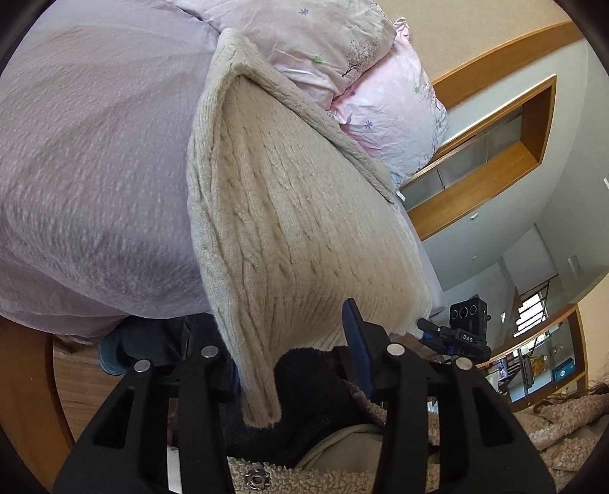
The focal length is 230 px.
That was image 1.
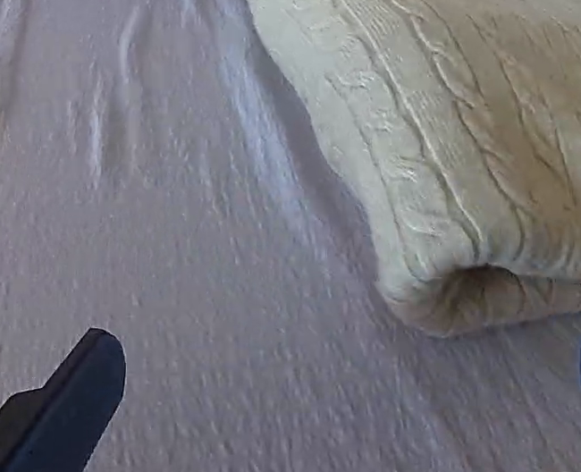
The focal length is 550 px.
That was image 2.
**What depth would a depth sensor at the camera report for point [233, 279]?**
0.169m

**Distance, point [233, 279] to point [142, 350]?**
0.037m

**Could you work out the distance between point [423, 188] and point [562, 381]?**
0.082m

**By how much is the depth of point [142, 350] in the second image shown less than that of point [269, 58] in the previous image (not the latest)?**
0.182m

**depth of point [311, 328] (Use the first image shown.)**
0.127m

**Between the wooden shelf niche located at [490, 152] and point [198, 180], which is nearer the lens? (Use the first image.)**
Point [198, 180]

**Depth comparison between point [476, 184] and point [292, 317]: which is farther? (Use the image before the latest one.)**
Point [476, 184]

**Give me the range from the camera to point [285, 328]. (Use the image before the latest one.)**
0.105m

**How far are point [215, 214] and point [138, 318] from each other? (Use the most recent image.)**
0.047m

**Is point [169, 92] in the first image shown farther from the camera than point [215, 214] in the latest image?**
No

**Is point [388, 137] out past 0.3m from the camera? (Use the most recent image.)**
No

